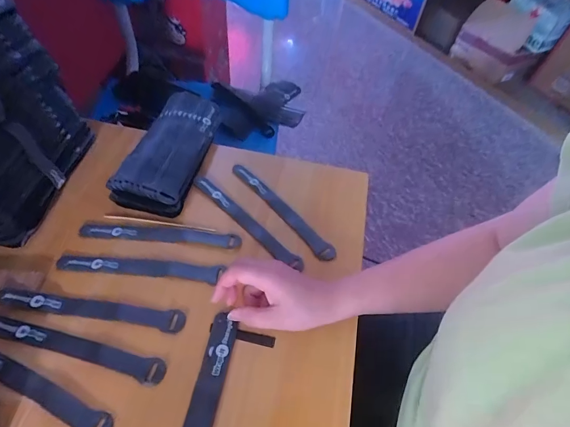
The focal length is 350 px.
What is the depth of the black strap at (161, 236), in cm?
45.0
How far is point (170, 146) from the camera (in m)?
0.48
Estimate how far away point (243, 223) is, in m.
0.45
